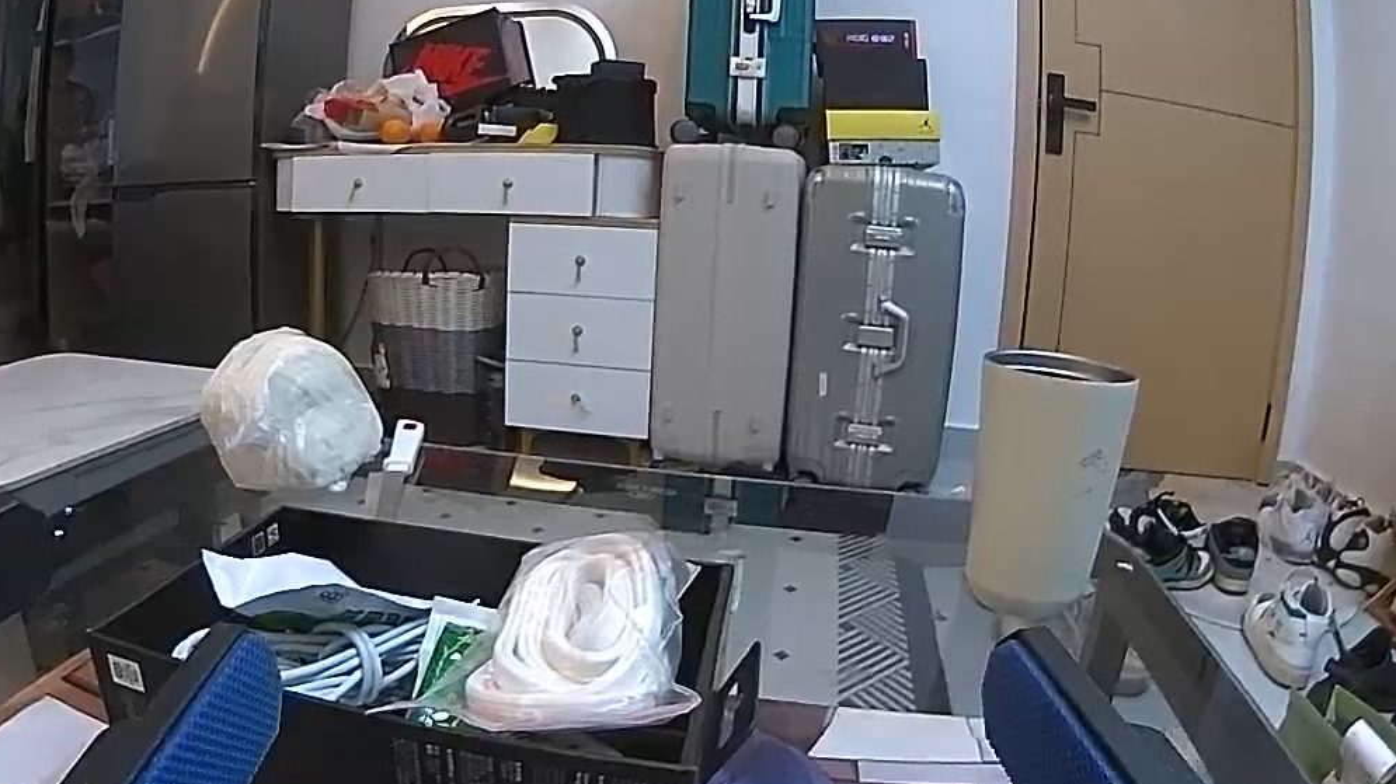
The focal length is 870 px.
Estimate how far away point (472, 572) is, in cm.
29.9
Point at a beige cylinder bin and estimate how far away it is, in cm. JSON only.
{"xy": [1055, 415], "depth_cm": 36.6}
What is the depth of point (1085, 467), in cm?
37.0
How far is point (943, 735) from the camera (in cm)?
29.9
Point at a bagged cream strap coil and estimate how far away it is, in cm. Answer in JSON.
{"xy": [588, 617], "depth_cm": 22.1}
